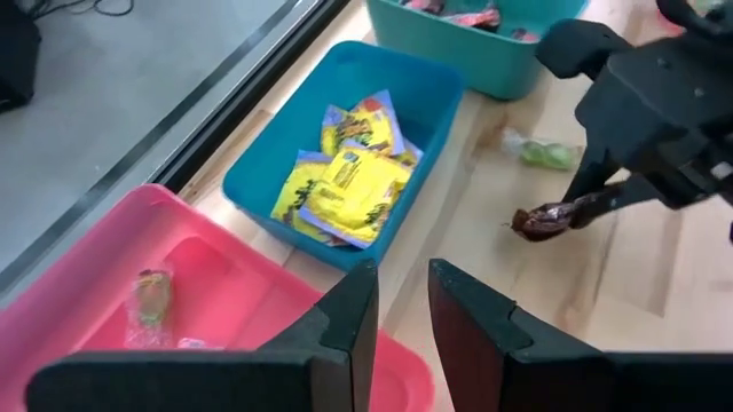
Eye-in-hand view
**Question:** Scanning sideways across the image, starting from which edge, left or right, would the pink plastic bin at <241, 301> turn up sooner?
**Answer:** left

**Question:** Where would you grab the pink plastic bin at <241, 301>, its left or right side, to pull it in toward the middle of the image?
**Answer:** right

